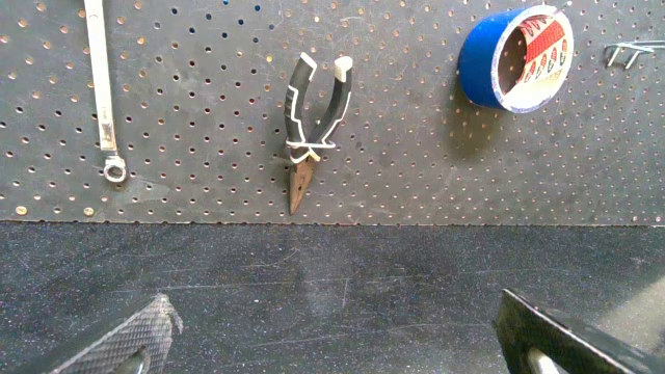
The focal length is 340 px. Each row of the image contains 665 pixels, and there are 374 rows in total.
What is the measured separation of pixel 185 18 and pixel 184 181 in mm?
145

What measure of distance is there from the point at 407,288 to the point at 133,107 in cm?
29.8

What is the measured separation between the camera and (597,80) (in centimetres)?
39.4

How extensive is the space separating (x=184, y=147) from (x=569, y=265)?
1.488 ft

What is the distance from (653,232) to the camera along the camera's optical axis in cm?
51.3

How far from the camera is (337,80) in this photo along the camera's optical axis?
0.923 ft

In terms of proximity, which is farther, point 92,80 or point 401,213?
point 401,213

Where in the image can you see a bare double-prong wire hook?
(622, 47)

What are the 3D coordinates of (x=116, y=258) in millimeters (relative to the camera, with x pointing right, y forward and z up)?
(-181, 291, -61)

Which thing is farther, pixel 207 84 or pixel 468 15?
pixel 468 15

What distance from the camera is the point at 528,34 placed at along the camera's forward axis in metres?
0.326

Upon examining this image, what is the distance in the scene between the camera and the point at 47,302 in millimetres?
245

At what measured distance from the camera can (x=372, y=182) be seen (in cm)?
37.6

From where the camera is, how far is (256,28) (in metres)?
0.288

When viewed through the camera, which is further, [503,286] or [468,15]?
[503,286]

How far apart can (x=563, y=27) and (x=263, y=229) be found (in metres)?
0.340

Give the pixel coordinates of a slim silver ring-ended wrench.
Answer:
(98,72)

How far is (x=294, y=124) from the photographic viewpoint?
0.286 metres

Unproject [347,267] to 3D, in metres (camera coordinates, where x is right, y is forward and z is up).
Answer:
(0.022, 0.330, -0.078)
